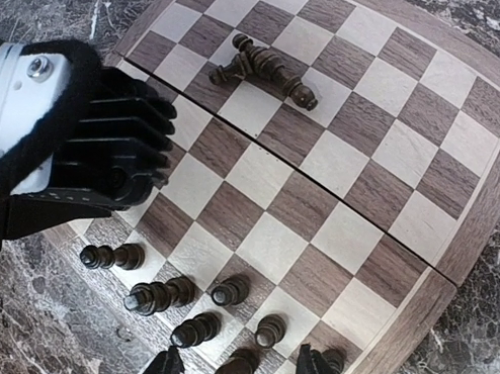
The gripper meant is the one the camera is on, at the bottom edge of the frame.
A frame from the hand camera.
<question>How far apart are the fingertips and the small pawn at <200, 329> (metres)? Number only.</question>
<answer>0.077</answer>
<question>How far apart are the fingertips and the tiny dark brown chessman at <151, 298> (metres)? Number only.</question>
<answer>0.073</answer>
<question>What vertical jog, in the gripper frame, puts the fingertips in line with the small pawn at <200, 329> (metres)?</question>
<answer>0.048 down</answer>
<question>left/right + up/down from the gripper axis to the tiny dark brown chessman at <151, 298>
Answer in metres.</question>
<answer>0.041 to the left and 0.025 down</answer>
